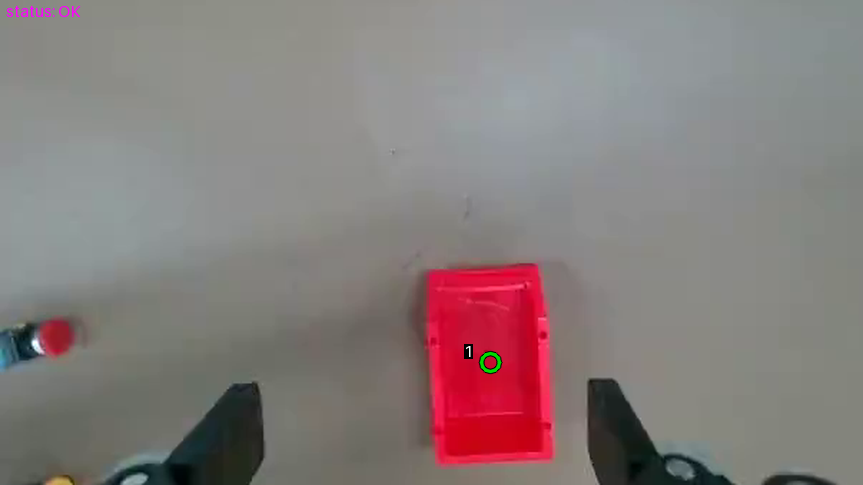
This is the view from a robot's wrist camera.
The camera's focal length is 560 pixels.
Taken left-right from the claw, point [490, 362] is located 38mm to the right.
